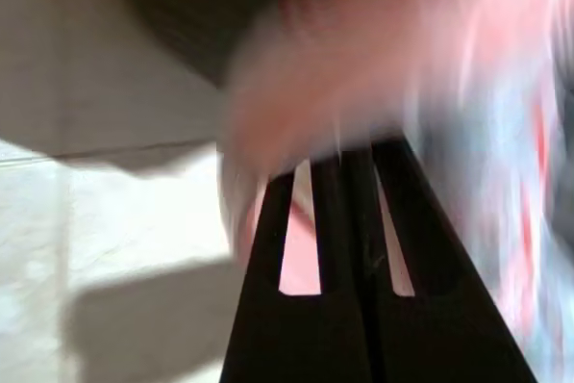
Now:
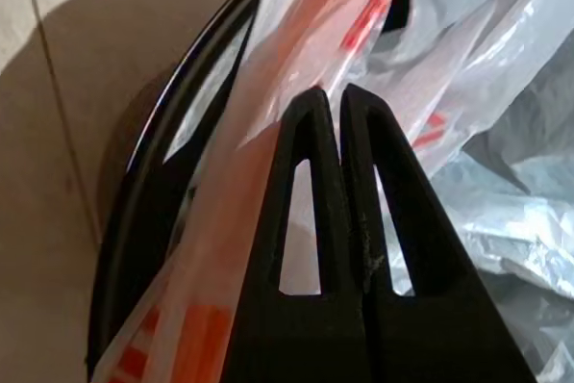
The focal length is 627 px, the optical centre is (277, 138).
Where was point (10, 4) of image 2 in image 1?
out of view
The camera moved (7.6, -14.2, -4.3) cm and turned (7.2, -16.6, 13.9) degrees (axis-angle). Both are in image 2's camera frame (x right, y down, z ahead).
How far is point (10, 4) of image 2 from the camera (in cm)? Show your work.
Same point in image 1: out of view, so can't triangulate
Estimated depth ≈ 37.8 cm
